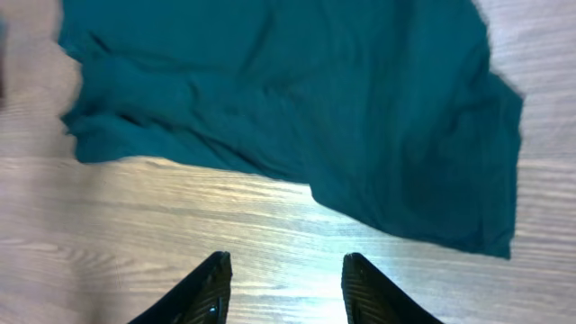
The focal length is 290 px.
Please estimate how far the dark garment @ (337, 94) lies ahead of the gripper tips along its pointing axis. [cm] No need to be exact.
25 centimeters ahead.

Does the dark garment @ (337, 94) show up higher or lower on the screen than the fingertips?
In the photo, the dark garment @ (337, 94) appears higher than the fingertips.

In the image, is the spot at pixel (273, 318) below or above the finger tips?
In the image, the spot at pixel (273, 318) is below the finger tips.

